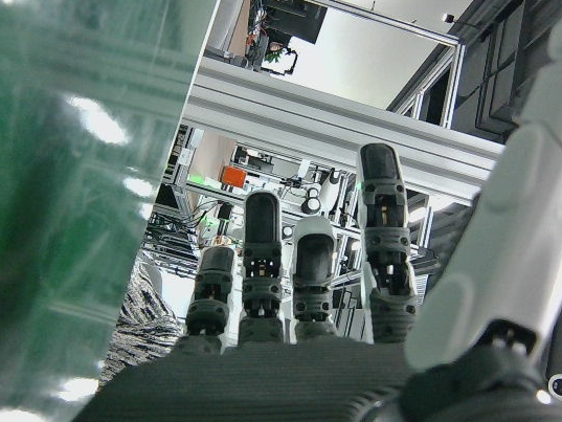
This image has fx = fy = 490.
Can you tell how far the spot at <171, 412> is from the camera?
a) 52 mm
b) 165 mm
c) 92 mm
c
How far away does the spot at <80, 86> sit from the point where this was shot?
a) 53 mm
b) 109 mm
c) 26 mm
b
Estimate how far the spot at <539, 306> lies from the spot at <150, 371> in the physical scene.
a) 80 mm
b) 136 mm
a
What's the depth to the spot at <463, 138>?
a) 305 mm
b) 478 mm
b
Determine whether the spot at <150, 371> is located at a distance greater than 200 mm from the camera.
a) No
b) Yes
a
